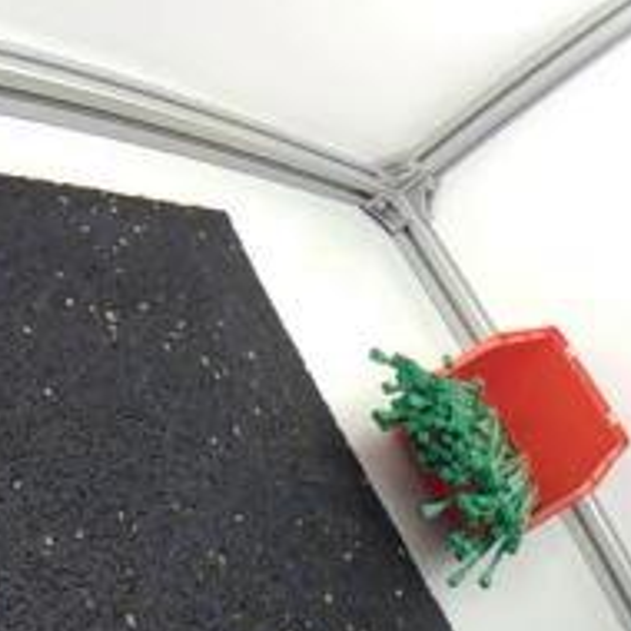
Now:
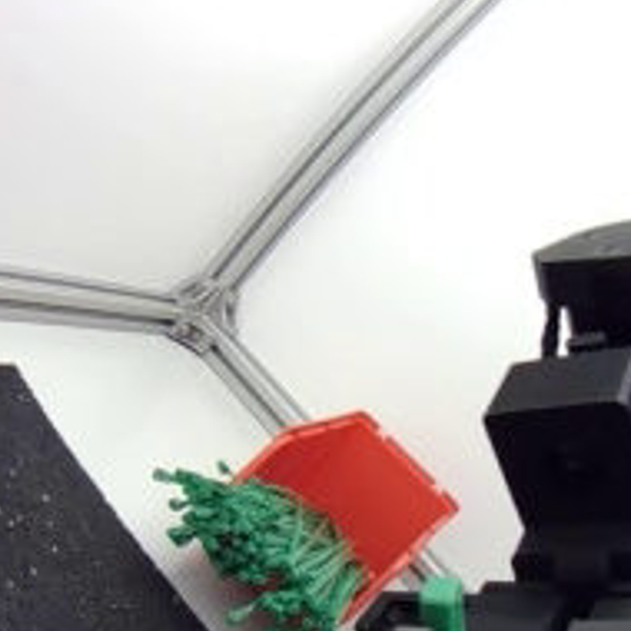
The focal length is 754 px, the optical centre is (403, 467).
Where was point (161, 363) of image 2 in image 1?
[354, 236]
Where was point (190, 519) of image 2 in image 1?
[401, 405]
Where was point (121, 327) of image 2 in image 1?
[319, 191]
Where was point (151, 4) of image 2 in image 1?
out of view
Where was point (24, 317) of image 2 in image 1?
[229, 164]
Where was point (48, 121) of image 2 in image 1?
out of view
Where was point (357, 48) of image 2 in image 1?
out of view
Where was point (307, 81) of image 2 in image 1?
out of view
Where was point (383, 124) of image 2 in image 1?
[617, 46]
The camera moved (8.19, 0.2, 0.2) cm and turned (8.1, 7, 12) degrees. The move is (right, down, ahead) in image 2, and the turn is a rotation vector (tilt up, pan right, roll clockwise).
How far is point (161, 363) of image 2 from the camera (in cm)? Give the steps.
In image 1: (354, 236)
Lens distortion: too large to triangulate
Depth by eye ~ 82.2 cm
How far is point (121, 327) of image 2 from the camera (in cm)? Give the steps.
In image 1: (319, 191)
Lens distortion: too large to triangulate
Depth by eye ~ 80.8 cm
